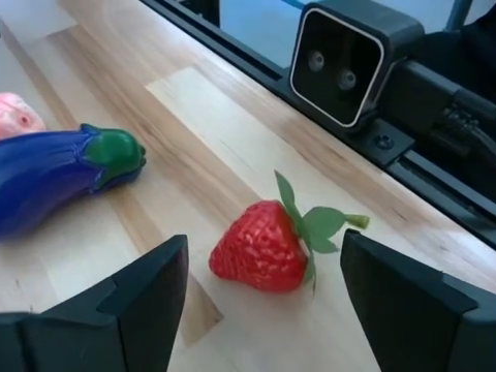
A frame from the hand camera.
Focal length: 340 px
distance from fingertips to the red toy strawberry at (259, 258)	7 mm.
